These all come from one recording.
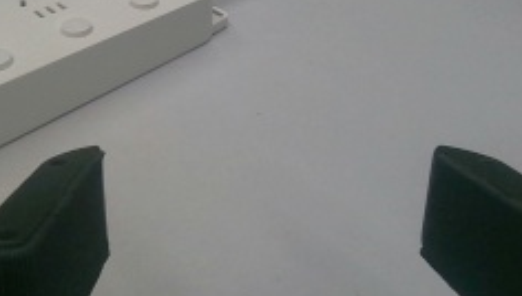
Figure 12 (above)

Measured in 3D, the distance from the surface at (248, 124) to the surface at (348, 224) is 7.0 centimeters.
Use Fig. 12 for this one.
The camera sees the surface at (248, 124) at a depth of 24.0 centimeters.
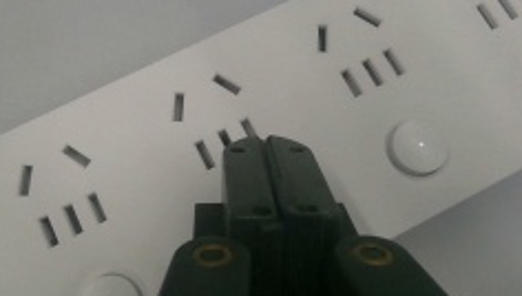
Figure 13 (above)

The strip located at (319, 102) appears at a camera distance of 12.4 centimeters.
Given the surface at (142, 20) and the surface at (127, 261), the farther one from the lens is the surface at (142, 20).
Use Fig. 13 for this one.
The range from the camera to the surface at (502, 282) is 15.1 centimeters.
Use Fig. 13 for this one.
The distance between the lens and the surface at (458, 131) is 12.6 centimeters.
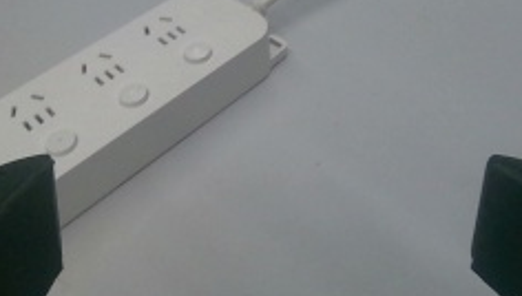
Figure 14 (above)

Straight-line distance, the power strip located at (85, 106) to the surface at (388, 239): 15.6 centimeters.
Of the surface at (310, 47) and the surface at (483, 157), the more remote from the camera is the surface at (310, 47).
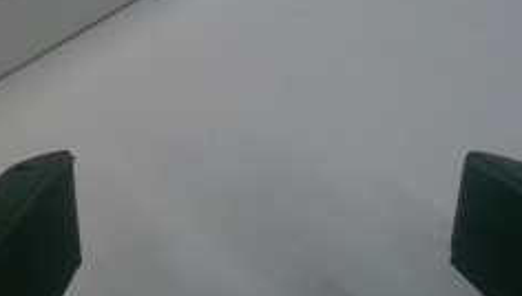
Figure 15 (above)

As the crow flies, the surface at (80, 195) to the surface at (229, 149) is 4.9 centimeters.
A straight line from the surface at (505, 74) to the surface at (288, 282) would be 11.3 centimeters long.
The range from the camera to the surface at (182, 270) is 12.9 centimeters.
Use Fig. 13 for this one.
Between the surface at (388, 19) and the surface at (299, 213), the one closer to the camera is the surface at (299, 213).
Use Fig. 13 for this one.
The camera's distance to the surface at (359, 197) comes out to 12.0 centimeters.
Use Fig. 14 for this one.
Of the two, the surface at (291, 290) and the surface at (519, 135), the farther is the surface at (519, 135).
